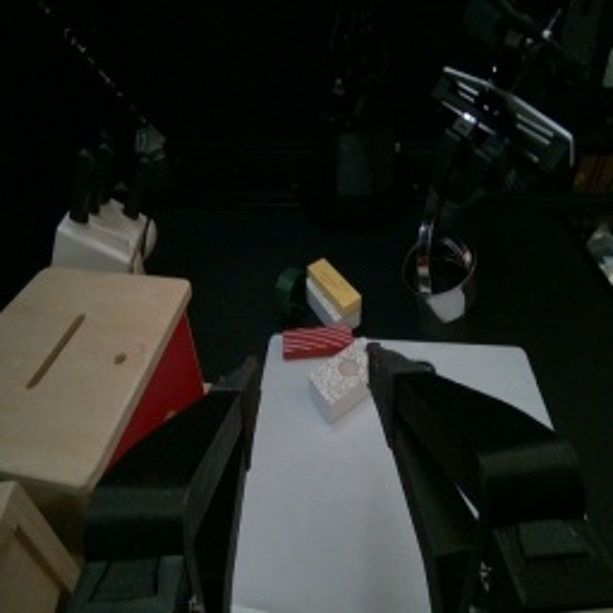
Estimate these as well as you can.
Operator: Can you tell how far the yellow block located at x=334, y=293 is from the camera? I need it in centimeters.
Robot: 28.6 centimeters
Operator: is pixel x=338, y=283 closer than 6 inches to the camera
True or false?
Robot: false
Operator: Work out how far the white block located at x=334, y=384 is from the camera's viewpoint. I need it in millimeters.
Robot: 248 millimeters
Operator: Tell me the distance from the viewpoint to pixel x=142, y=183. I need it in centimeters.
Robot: 23.5 centimeters
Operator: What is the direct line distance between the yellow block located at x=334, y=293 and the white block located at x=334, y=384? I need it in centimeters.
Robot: 6.0 centimeters
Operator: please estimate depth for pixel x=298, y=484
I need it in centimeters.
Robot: 22.5 centimeters
